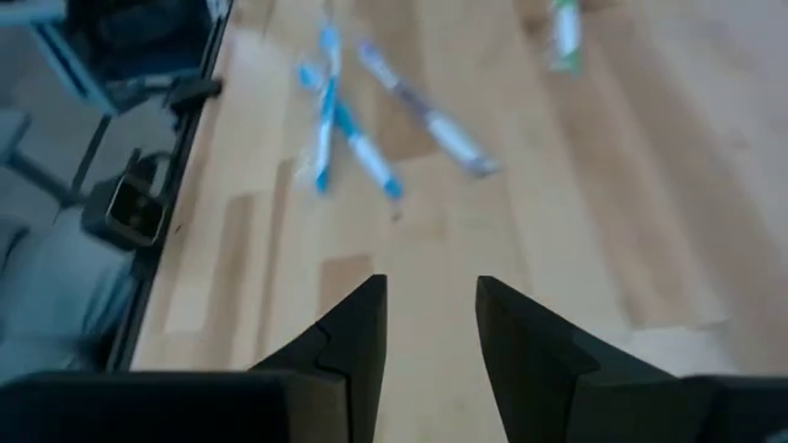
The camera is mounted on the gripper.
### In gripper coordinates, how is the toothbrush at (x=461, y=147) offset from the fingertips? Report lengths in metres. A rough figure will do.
Travel 0.04 m to the right, 0.01 m up and 0.20 m forward.

